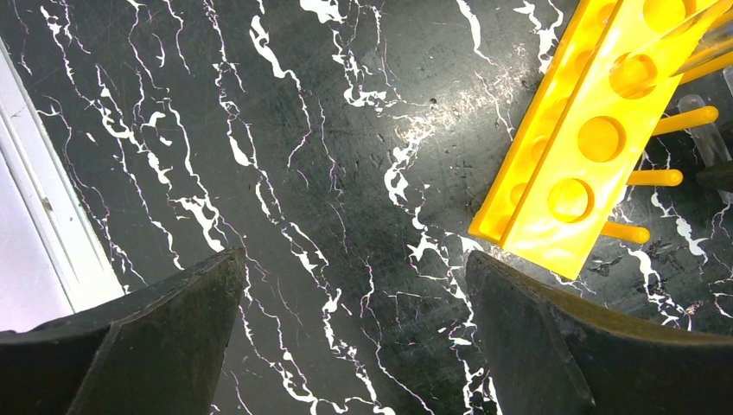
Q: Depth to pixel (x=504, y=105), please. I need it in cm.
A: about 26.5 centimeters
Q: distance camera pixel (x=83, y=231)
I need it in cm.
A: about 32.4 centimeters
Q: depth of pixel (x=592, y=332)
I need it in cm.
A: about 7.0 centimeters
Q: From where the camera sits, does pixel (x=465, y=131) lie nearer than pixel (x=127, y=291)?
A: yep
